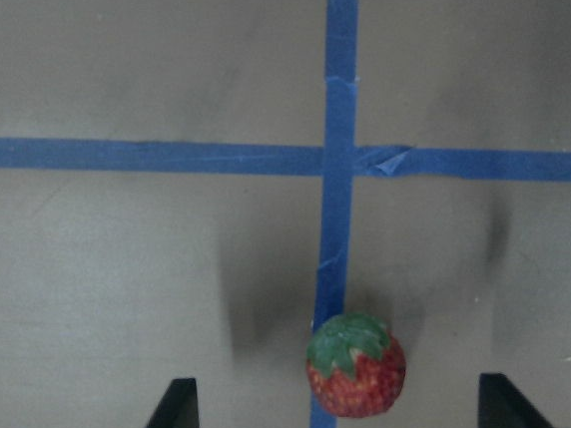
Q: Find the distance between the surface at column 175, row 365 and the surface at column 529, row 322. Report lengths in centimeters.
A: 12.7 centimeters
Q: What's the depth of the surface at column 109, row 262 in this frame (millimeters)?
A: 159 millimeters
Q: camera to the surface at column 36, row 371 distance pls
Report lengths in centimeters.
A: 16.5 centimeters
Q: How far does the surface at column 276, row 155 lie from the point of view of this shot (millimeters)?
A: 153 millimeters
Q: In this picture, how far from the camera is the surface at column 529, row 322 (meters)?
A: 0.163 meters
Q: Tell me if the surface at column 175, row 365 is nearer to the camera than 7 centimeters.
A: no
